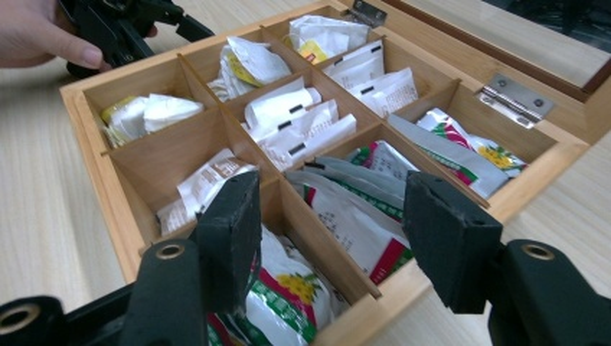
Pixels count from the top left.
Checking: how far is the box at [108, 185] from my camera right now? Tell me briefly.
Approximately 15.6 cm.
Give me the range from the camera to the surface at [97, 90]. Tell me briefly.
Roughly 20.8 cm.
How far into the scene is the surface at [134, 250], counting from the camera? Answer in a sentence.
Its depth is about 13.5 cm.
